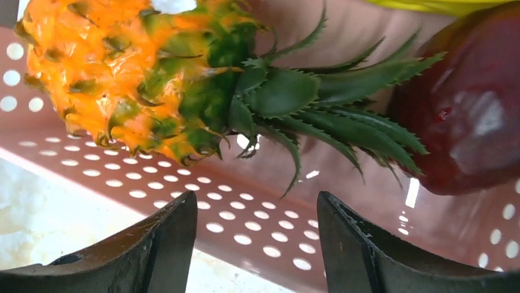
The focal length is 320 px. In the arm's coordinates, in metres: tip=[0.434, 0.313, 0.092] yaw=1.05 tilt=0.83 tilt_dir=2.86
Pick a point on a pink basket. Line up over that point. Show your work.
Pink basket: pixel (77, 173)
Where the gripper would land: (283, 177)
Offset right in the picture: about -0.091 m
Offset up in the picture: about 0.009 m
Picture right, in the arm's axes = (cos(yaw), sin(yaw)) = (cos(1.05), sin(1.05)) = (0.498, 0.867)
Picture up, in the arm's axes = (-sin(yaw), cos(yaw)) = (-0.867, 0.498)
Move = offset right * picture right + offset up * picture up = -0.091 * (0.498, 0.867) + 0.009 * (-0.867, 0.498) = (-0.053, -0.074) m
Target = tip + move = (0.434, 0.313) + (-0.053, -0.074) = (0.381, 0.239) m
Length of the move = sqrt((-0.053)^2 + (-0.074)^2) = 0.091 m
Lined up to begin with (within 0.02 m)? 0.091 >= 0.02, so no
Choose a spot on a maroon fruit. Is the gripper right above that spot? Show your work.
Maroon fruit: pixel (499, 99)
Where the gripper would land: (283, 177)
Offset right in the picture: about 0.097 m
Offset up in the picture: about 0.043 m
Picture right, in the arm's axes = (cos(yaw), sin(yaw)) = (cos(1.05), sin(1.05)) = (0.498, 0.867)
Picture up, in the arm's axes = (-sin(yaw), cos(yaw)) = (-0.867, 0.498)
Move = offset right * picture right + offset up * picture up = 0.097 * (0.498, 0.867) + 0.043 * (-0.867, 0.498) = (0.011, 0.106) m
Target = tip + move = (0.434, 0.313) + (0.011, 0.106) = (0.445, 0.419) m
Length of the move = sqrt(0.011^2 + 0.106^2) = 0.107 m
Lined up (within 0.02 m)? 0.107 >= 0.02, so no
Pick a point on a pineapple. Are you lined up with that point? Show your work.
Pineapple: pixel (121, 70)
Where the gripper would land: (283, 177)
Offset right in the picture: about -0.044 m
Offset up in the picture: about 0.053 m
Picture right, in the arm's axes = (cos(yaw), sin(yaw)) = (cos(1.05), sin(1.05)) = (0.498, 0.867)
Picture up, in the arm's axes = (-sin(yaw), cos(yaw)) = (-0.867, 0.498)
Move = offset right * picture right + offset up * picture up = -0.044 * (0.498, 0.867) + 0.053 * (-0.867, 0.498) = (-0.068, -0.012) m
Target = tip + move = (0.434, 0.313) + (-0.068, -0.012) = (0.366, 0.301) m
Length of the move = sqrt((-0.068)^2 + (-0.012)^2) = 0.069 m
Lined up (within 0.02 m)? 0.069 >= 0.02, so no
